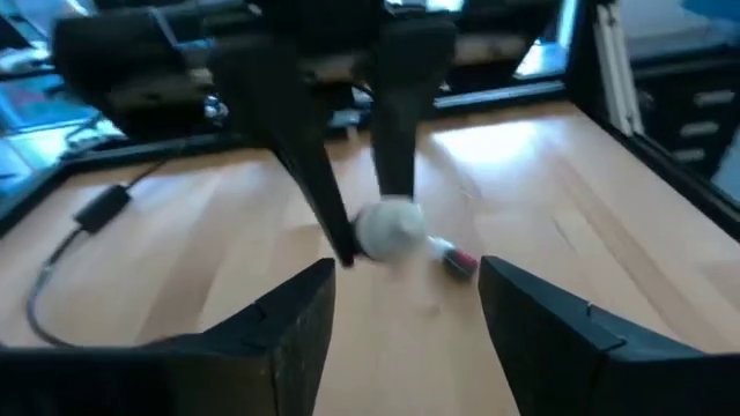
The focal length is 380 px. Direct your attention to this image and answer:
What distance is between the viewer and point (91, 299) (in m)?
0.341

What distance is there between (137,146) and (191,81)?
1.693 feet

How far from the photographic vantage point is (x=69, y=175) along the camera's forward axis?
56.2 centimetres

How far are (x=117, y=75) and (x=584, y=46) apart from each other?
51.7 centimetres

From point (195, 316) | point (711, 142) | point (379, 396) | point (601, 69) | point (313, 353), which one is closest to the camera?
point (313, 353)

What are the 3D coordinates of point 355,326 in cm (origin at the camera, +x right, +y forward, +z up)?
(-1.3, 27.5, -8.4)

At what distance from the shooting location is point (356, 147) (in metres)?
0.500

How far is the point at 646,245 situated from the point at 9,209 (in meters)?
0.702

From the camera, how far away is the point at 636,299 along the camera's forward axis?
25.7 cm

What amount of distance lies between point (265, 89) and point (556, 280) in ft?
0.818

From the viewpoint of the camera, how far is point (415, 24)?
0.137 meters

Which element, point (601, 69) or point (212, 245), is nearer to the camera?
point (212, 245)

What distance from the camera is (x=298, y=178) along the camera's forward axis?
5.18 inches

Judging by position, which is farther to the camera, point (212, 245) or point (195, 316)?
point (212, 245)

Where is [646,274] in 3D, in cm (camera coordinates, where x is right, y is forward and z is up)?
(20.1, 27.2, -4.5)

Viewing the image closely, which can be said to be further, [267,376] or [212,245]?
[212,245]

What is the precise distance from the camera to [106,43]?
12.8 centimetres

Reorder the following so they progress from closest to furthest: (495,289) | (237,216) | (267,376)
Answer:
1. (267,376)
2. (495,289)
3. (237,216)

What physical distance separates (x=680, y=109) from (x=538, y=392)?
598mm

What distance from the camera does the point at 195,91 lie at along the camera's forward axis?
0.494 feet

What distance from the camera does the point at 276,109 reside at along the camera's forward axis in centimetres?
13.1

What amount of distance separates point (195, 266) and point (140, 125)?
0.229 m

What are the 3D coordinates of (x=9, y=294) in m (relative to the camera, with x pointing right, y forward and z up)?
(-0.358, 0.366, -0.080)
